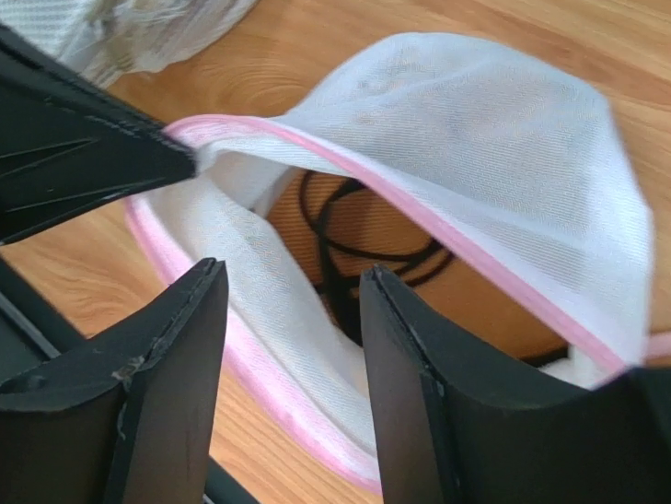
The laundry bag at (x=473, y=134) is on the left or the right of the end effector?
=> Right
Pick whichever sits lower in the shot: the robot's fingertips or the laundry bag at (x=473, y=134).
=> The robot's fingertips
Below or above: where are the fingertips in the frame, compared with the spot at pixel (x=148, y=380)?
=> Above
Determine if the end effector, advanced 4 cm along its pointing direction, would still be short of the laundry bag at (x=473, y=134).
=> Yep
